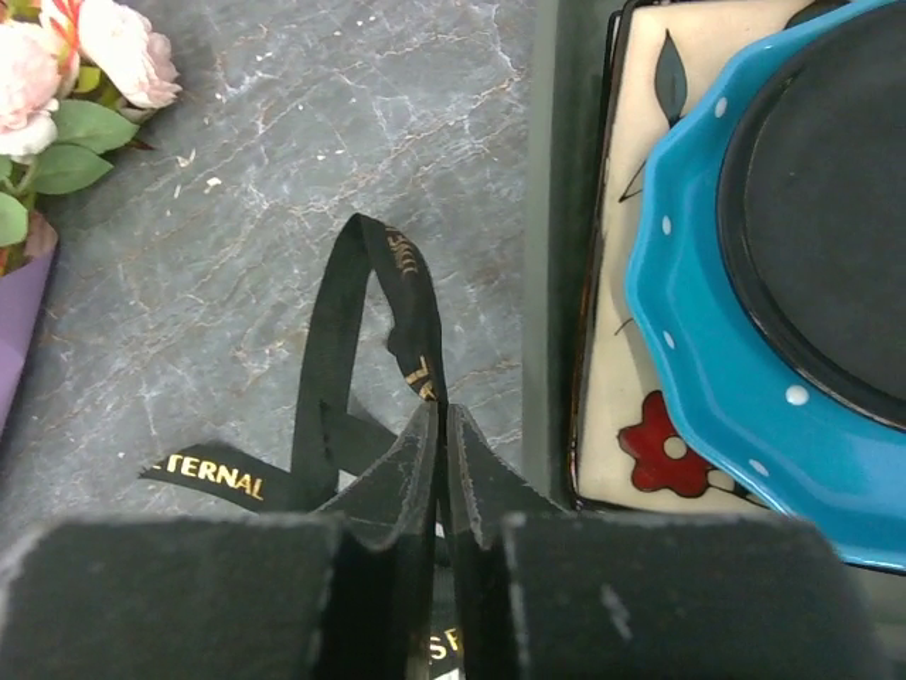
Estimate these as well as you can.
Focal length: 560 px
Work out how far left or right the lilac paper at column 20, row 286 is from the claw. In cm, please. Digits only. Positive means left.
+23.6

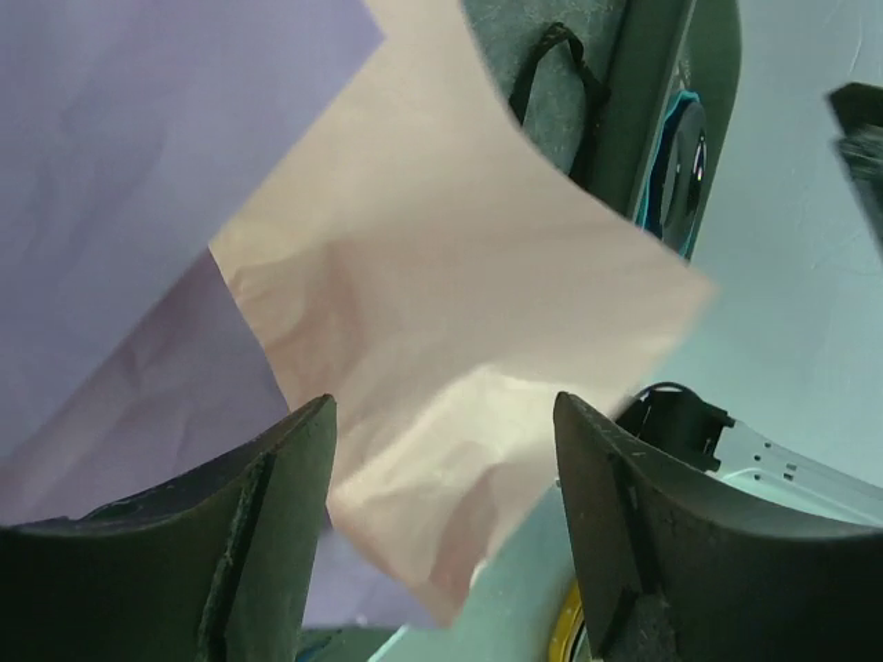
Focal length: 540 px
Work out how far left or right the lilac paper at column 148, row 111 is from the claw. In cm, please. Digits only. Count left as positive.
+10.2

